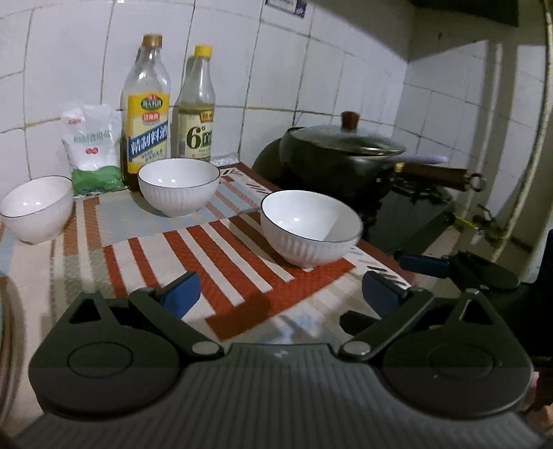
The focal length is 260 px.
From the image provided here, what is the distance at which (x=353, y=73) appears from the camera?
688 mm

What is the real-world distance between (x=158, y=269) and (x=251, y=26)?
19.23 inches

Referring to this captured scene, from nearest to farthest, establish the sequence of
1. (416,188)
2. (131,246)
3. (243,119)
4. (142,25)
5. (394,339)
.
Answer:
(394,339), (131,246), (142,25), (243,119), (416,188)

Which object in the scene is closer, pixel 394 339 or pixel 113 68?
pixel 394 339

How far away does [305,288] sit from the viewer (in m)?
0.266

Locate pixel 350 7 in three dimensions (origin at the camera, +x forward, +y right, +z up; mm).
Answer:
(551, 206, 597)

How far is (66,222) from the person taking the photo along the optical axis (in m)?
0.272

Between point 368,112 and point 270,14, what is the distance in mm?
523

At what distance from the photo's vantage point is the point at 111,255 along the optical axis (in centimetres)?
24.7

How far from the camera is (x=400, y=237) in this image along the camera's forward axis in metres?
0.502

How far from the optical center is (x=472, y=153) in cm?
76.6

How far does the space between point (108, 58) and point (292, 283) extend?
1.466 feet

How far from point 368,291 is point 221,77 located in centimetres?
48.6

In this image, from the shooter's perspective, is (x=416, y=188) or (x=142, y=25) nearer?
(x=142, y=25)

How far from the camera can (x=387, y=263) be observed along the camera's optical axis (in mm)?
331

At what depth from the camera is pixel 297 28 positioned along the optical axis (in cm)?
49.9

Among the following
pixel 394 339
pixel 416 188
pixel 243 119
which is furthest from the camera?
pixel 416 188

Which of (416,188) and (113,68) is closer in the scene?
(113,68)

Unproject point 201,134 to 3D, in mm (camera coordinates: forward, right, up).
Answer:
(418, -134, 136)

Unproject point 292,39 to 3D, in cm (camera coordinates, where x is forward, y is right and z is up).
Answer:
(50.7, 3.1, 41.0)

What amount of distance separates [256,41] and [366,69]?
0.438 m

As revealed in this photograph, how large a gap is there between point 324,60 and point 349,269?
55.9 cm

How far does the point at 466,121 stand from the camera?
754 mm
